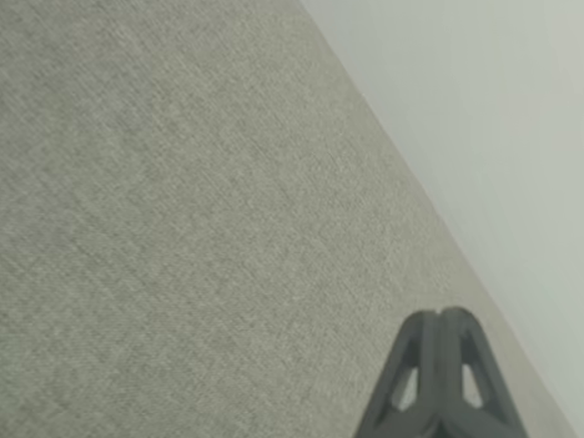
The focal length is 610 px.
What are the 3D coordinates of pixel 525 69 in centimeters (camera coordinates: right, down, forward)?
(21.6, -14.5, 55.9)

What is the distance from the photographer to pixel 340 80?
0.402 m

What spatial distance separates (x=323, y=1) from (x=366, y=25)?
4.2cm

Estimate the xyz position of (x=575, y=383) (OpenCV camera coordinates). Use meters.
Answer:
(0.364, 0.214, 0.730)

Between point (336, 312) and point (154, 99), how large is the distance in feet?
0.368

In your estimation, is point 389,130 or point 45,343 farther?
point 389,130

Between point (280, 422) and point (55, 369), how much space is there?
0.264 feet

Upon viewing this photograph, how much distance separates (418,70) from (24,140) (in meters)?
0.455

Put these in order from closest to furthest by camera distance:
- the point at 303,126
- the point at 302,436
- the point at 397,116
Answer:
1. the point at 302,436
2. the point at 303,126
3. the point at 397,116

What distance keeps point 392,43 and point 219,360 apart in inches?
17.53

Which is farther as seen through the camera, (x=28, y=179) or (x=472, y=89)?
(x=472, y=89)

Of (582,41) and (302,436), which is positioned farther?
(582,41)

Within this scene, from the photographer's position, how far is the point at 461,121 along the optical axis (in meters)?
0.605

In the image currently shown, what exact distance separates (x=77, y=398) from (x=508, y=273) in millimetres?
581

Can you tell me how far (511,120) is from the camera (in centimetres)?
58.7

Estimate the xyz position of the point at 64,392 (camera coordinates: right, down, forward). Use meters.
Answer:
(-0.058, 0.046, 0.176)

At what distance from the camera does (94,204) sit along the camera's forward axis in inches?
8.24

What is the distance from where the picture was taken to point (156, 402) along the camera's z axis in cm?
19.4

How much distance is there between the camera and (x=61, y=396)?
17.6 cm

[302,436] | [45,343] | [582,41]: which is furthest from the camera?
[582,41]

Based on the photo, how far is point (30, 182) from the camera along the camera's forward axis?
19.6 centimetres

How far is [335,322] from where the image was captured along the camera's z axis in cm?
27.7

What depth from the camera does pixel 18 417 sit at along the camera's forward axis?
166mm
